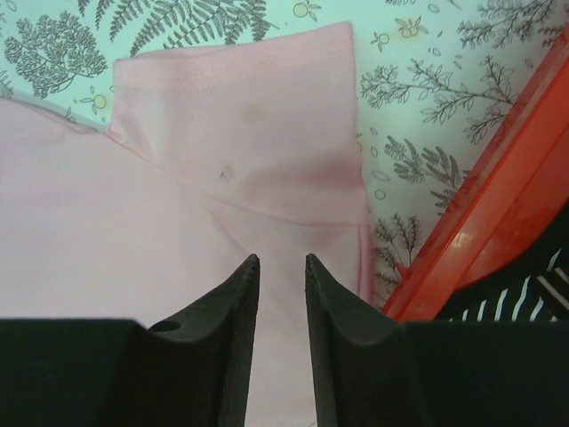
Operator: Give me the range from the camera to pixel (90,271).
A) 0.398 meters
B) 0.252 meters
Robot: B) 0.252 meters
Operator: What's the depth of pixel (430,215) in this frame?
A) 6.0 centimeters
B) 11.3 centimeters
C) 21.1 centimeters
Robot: C) 21.1 centimeters
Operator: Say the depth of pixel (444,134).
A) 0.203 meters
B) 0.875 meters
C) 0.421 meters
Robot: A) 0.203 meters
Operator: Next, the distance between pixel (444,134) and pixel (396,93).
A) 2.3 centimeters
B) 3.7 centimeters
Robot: B) 3.7 centimeters
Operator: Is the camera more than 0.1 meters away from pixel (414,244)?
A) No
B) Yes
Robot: B) Yes
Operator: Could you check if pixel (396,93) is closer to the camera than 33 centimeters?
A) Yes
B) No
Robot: A) Yes
